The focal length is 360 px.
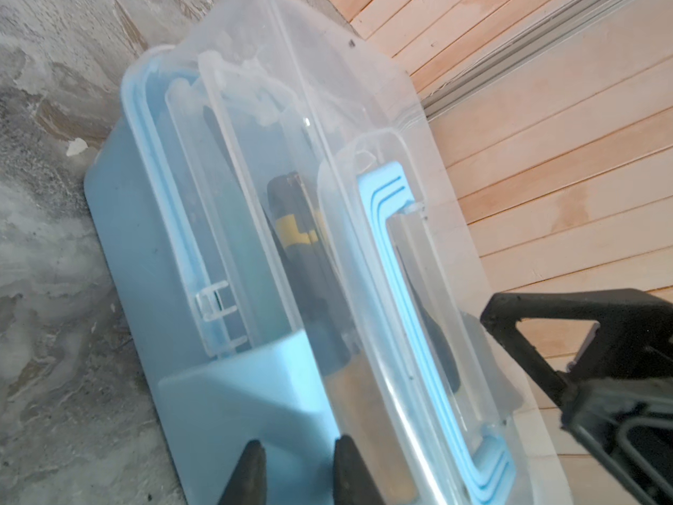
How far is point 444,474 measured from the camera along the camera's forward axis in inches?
4.66

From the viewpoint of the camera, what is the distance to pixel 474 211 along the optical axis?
29.75 inches

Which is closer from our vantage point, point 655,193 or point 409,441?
point 409,441

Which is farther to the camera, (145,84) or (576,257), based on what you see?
(576,257)

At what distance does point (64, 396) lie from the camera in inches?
5.40

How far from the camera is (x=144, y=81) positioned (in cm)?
12.6

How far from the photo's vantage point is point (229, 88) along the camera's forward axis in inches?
4.68

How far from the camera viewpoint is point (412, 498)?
0.378 feet

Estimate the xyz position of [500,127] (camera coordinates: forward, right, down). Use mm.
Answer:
(750, 320, -232)

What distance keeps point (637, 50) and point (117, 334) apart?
32.94 inches

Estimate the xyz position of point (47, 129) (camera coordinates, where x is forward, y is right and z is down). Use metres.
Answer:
(0.162, -0.142, -0.056)

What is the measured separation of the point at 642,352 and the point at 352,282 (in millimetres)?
151

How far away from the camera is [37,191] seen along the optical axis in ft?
0.494

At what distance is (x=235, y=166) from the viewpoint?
0.117m

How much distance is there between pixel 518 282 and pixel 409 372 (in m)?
0.655

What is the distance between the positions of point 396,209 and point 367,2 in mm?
569

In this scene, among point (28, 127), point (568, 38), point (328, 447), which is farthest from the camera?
point (568, 38)

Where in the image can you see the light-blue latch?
(240, 400)
